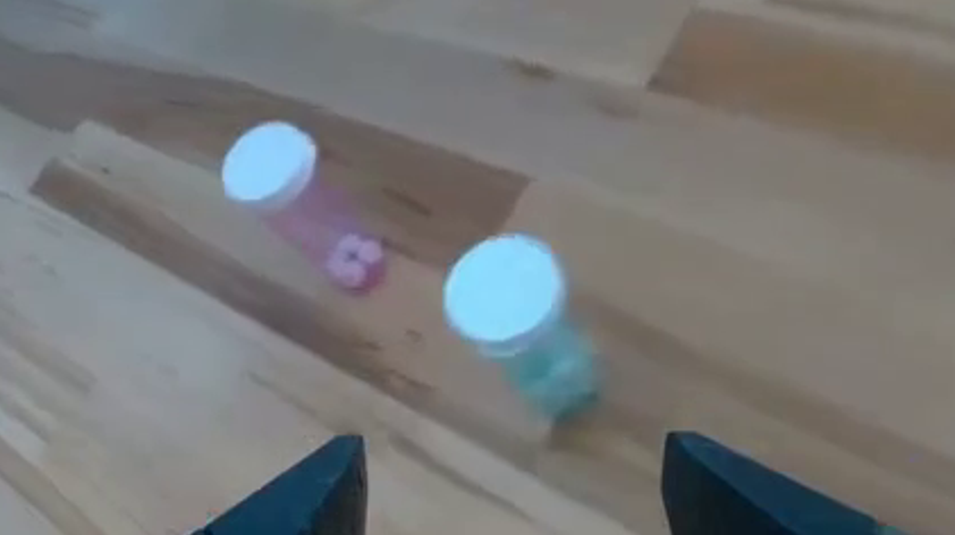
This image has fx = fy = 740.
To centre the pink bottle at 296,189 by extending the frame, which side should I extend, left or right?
left
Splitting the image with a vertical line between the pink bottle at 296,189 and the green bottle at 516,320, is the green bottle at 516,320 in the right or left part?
right
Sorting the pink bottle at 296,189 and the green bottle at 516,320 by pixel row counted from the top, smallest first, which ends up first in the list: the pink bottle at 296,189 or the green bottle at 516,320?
the pink bottle
